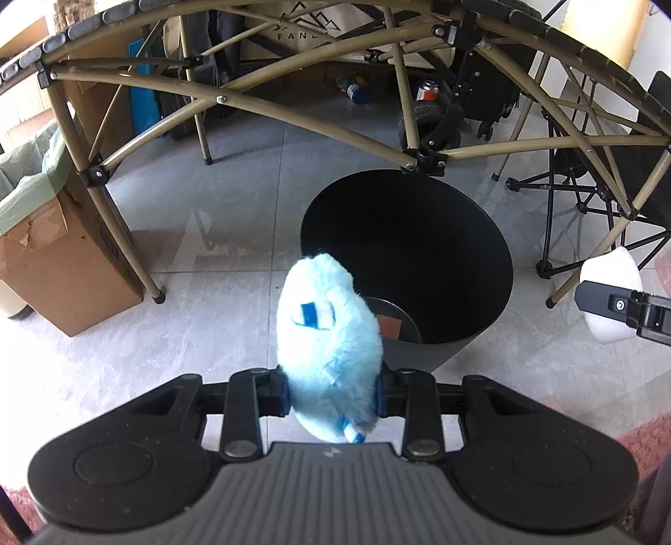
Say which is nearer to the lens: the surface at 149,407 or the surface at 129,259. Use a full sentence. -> For the surface at 149,407 versus the surface at 129,259, closer to the camera is the surface at 149,407.
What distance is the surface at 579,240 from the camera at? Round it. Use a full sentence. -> The surface at 579,240 is at a depth of 73 centimeters.
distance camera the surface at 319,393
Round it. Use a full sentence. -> In this image, the depth of the surface at 319,393 is roughly 10 centimeters.
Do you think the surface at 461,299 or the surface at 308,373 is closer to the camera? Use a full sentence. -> Of the two, the surface at 461,299 and the surface at 308,373, the one nearest the camera is the surface at 308,373.
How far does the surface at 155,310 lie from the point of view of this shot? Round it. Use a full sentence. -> The surface at 155,310 has a depth from the camera of 53 centimeters.
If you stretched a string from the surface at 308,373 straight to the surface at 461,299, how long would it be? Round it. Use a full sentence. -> Measured in 3D, the distance from the surface at 308,373 to the surface at 461,299 is 34 centimeters.
